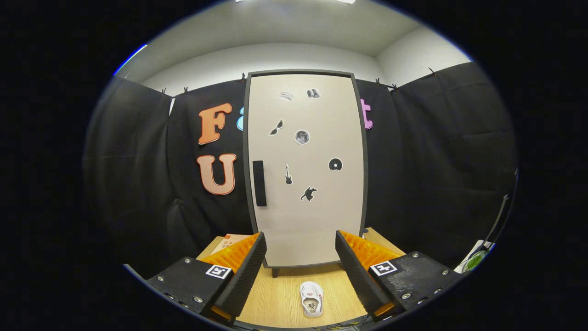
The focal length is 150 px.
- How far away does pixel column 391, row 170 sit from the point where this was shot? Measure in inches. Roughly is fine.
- Close to 42 inches.
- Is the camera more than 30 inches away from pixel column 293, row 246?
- no
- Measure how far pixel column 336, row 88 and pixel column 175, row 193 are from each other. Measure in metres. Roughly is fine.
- approx 1.26 metres
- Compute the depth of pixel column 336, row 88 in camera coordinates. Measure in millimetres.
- 405 millimetres.
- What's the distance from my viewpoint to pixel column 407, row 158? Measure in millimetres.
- Pixel column 407, row 158 sits about 965 millimetres away.
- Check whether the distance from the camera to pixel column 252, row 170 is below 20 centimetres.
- no
